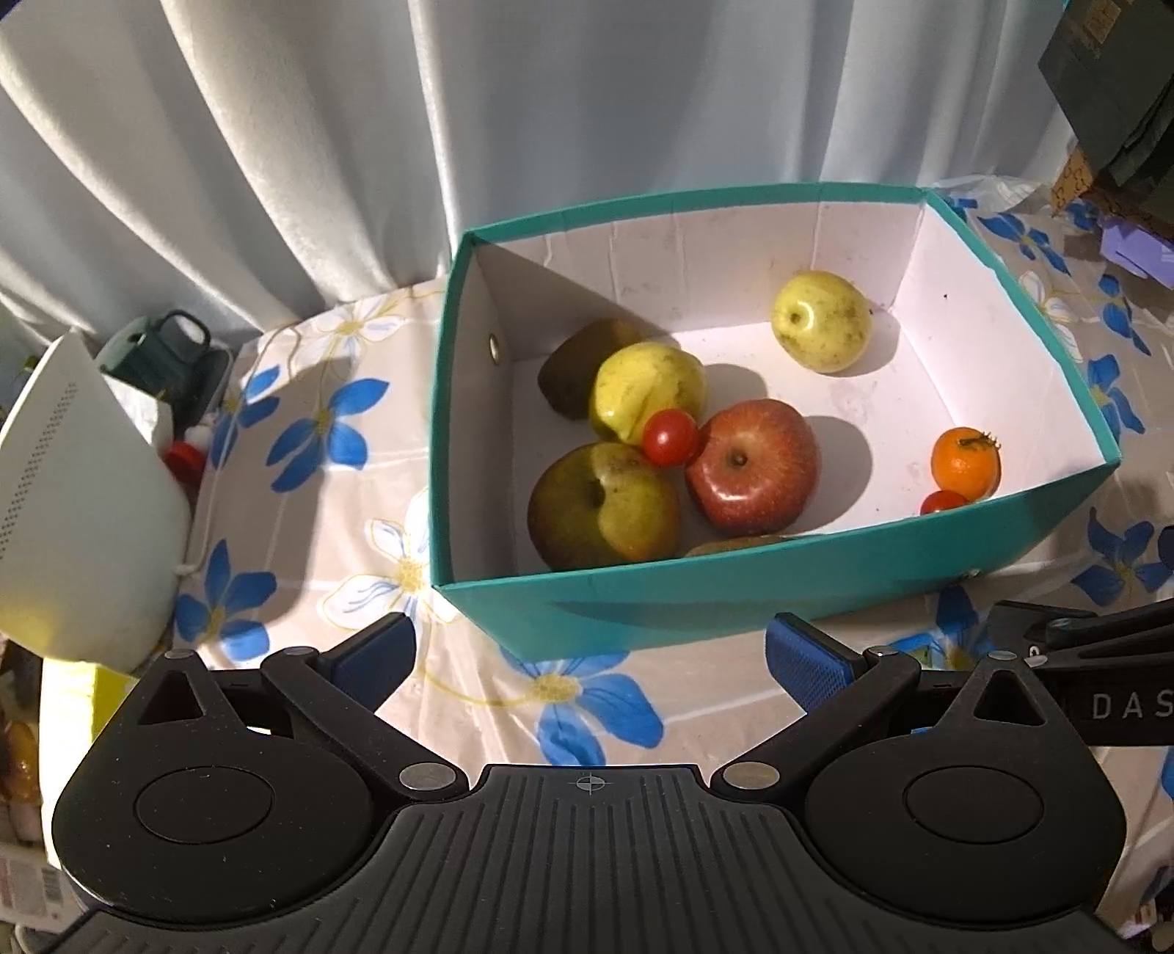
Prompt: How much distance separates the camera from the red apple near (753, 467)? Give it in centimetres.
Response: 24.1 centimetres from the camera.

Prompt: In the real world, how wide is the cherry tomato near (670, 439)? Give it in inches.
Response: Best guess: 1.1 inches.

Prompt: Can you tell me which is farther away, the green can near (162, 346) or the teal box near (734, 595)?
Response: The green can is the more distant one.

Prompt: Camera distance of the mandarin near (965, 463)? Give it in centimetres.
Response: It's about 24.2 centimetres away.

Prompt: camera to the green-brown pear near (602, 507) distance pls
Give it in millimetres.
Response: Looks like 234 millimetres.

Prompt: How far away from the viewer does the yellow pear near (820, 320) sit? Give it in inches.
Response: It's 11.2 inches away.

